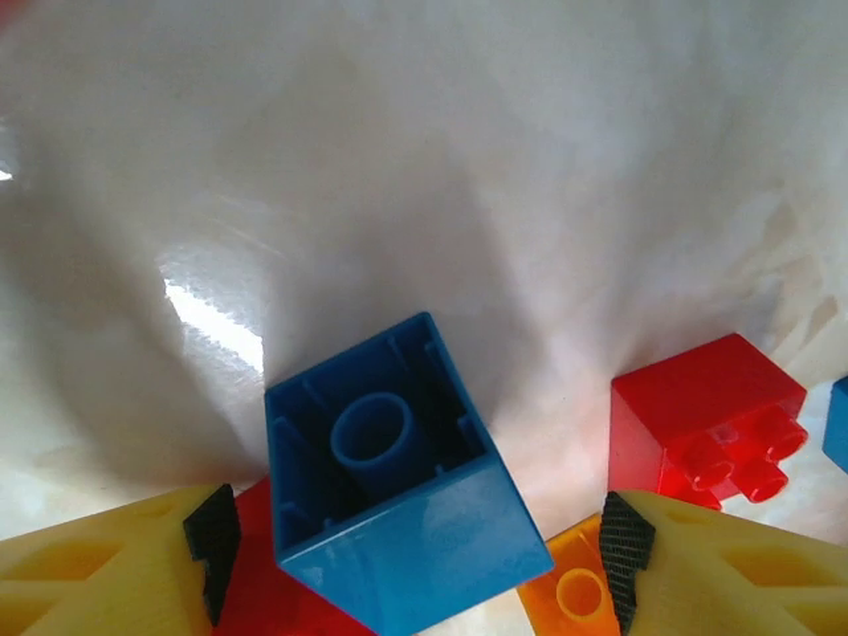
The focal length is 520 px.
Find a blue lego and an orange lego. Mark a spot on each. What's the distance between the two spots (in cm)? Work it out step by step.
Blue lego: at (404, 524), depth ≈ 6.7 cm
Orange lego: at (566, 602), depth ≈ 14.0 cm
Difference across the image ≈ 6.5 cm
Depth difference = 14.0 - 6.7 = 7.3 cm
Straight-line distance = √(difference across the image² + depth difference²) = √(6.5² + 7.3²) = 9.8 cm
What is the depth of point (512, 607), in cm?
17.3
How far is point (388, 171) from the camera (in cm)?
7.2
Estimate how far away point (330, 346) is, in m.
0.09
